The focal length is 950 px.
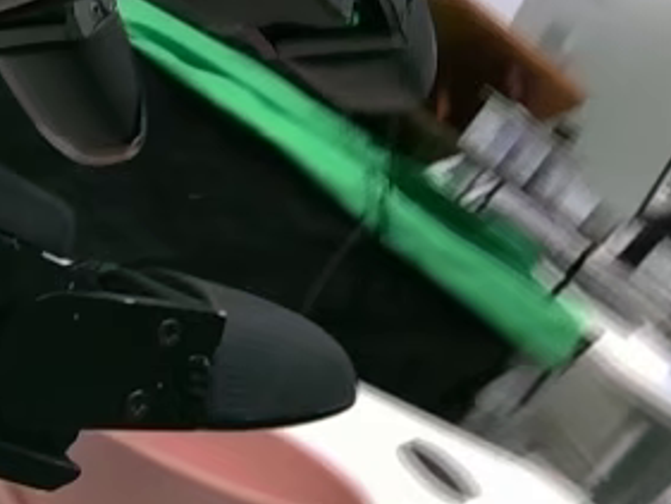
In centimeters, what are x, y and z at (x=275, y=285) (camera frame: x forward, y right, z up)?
(106.4, -6.8, -3.6)

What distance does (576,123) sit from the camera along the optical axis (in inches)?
68.15

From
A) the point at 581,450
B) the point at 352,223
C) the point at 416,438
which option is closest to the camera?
the point at 416,438

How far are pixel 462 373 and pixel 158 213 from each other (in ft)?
1.402

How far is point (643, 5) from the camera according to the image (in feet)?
5.481

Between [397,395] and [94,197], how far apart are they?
44.0cm

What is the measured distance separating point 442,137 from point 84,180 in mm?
448

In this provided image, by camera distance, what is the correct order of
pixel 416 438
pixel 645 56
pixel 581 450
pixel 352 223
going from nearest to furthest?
pixel 416 438
pixel 352 223
pixel 645 56
pixel 581 450

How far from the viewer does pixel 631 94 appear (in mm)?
1647

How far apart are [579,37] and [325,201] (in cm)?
92.7

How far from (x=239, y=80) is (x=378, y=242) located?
0.244 meters

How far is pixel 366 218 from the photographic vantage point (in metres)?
1.060

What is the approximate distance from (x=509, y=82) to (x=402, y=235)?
0.316m

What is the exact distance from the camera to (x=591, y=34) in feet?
5.758

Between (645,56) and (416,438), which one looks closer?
(416,438)

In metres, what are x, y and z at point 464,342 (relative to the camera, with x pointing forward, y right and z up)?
(1.163, 0.152, -0.107)

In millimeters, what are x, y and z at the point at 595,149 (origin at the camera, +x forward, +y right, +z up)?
(1690, 454, 182)

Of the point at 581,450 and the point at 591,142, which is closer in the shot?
the point at 591,142

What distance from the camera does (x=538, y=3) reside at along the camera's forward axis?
74.90 inches

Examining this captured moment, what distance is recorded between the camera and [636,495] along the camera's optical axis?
1.652 meters

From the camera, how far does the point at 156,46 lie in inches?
38.10

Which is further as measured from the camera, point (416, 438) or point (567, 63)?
point (567, 63)

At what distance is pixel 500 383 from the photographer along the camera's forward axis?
1209mm
